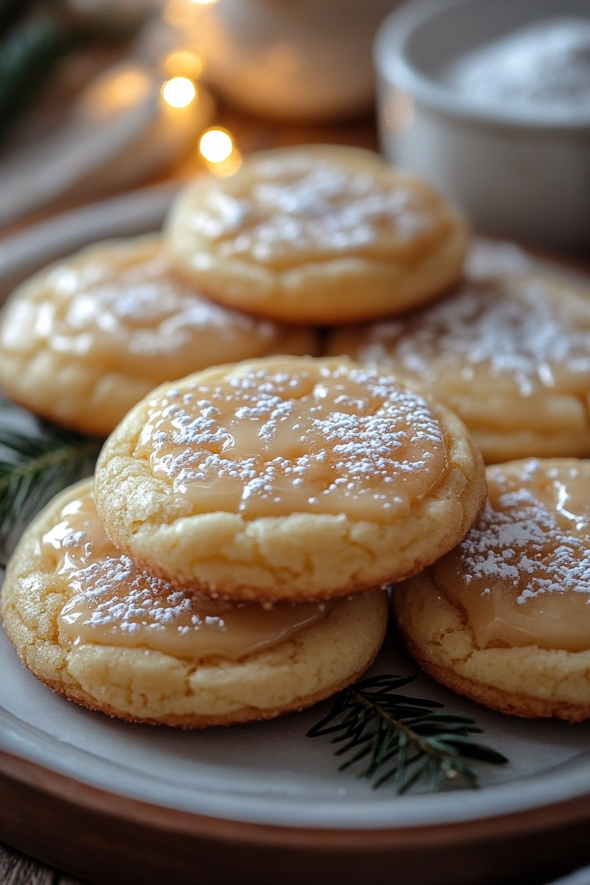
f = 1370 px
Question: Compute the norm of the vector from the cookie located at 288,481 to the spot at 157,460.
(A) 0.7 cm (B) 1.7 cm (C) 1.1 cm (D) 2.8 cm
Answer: (D)

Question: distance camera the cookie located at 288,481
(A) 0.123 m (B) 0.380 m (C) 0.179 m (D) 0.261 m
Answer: (D)

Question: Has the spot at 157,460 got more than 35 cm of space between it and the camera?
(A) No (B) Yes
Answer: (A)

